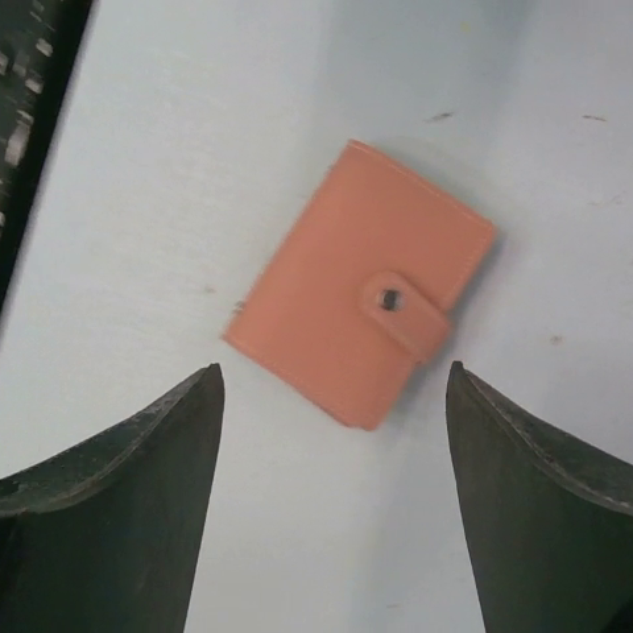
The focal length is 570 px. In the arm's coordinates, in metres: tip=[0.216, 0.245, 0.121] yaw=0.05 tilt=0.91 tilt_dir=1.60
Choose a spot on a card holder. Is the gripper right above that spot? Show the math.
Card holder: pixel (339, 323)
Going straight down, the gripper lands at: (326, 359)
Offset right in the picture ≈ 0.005 m
Offset up in the picture ≈ 0.016 m
Picture right, in the arm's axes = (cos(yaw), sin(yaw)) = (cos(0.05), sin(0.05)) = (0.999, 0.050)
Picture up, in the arm's axes = (-sin(yaw), cos(yaw)) = (-0.050, 0.999)
Move = offset right × picture right + offset up × picture up = 0.005 × (0.999, 0.050) + 0.016 × (-0.050, 0.999) = (0.004, 0.016) m
Target = tip + move = (0.216, 0.245) + (0.004, 0.016) = (0.220, 0.261) m
Length of the move = √(0.004² + 0.016²) = 0.016 m
Lined up (within 0.02 m)? 0.016 < 0.02, so yes
